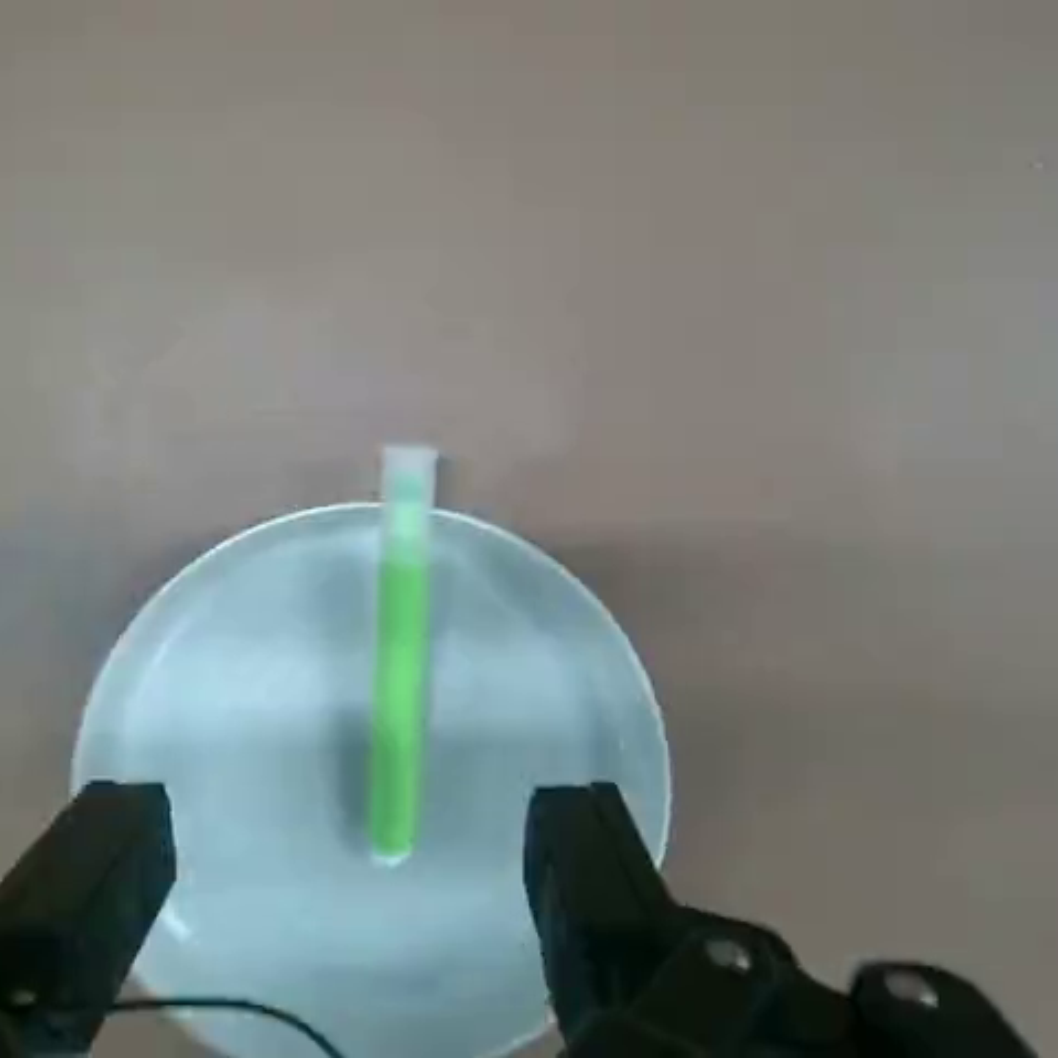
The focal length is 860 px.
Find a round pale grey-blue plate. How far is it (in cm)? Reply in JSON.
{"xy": [254, 763], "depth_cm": 27.7}
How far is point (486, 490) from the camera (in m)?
0.282
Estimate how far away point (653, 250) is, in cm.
28.1
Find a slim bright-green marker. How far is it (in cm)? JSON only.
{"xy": [404, 662], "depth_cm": 26.8}
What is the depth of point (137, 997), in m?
0.281
